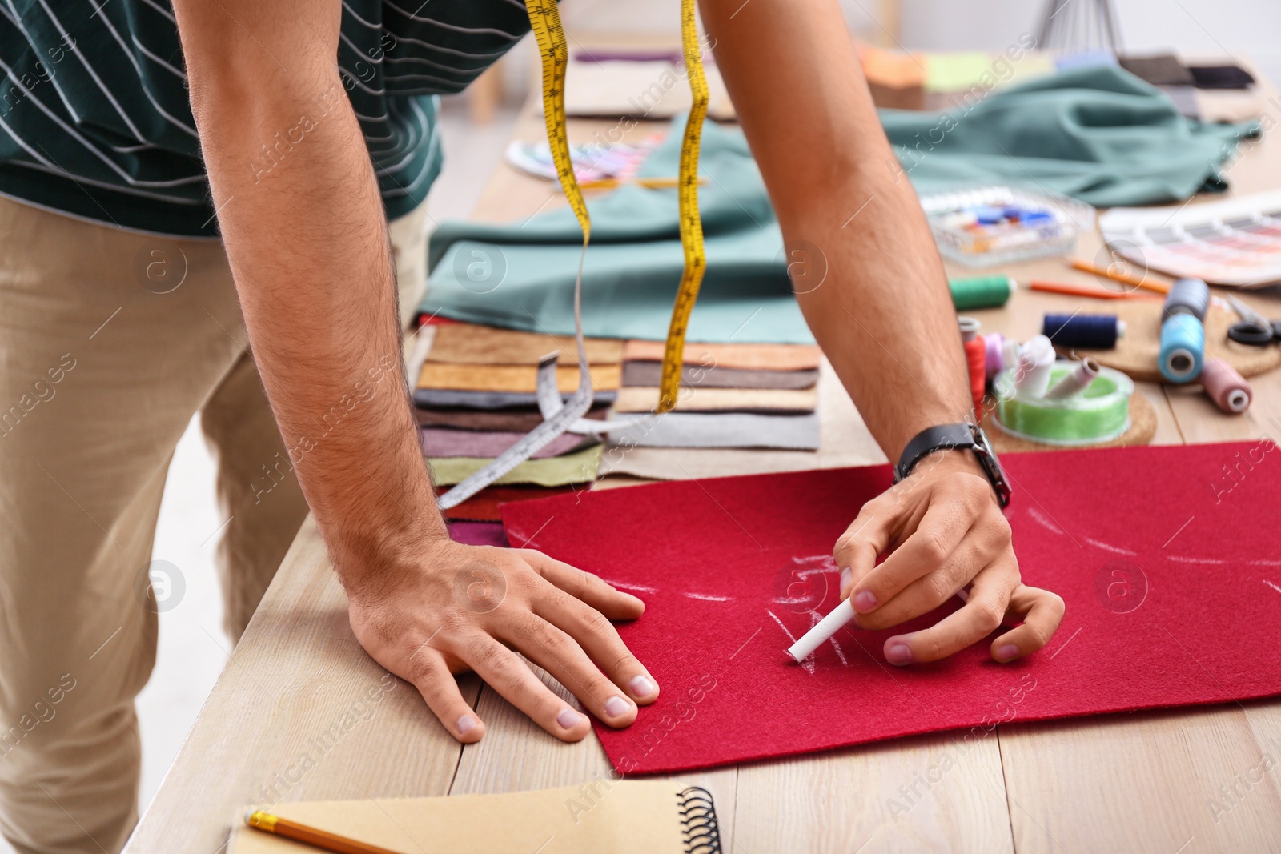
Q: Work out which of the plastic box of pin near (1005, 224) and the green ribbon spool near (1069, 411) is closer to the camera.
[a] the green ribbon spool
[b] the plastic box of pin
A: [a] the green ribbon spool
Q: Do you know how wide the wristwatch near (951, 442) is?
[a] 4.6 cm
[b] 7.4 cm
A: [a] 4.6 cm
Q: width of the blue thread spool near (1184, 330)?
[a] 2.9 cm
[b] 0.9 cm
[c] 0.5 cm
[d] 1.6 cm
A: [a] 2.9 cm
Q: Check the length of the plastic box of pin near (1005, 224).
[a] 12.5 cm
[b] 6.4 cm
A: [a] 12.5 cm
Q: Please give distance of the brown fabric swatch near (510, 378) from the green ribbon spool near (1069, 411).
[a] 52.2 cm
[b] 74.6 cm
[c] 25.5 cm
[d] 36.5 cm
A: [d] 36.5 cm
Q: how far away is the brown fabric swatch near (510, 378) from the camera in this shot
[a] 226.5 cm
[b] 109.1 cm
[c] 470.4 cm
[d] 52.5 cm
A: [b] 109.1 cm
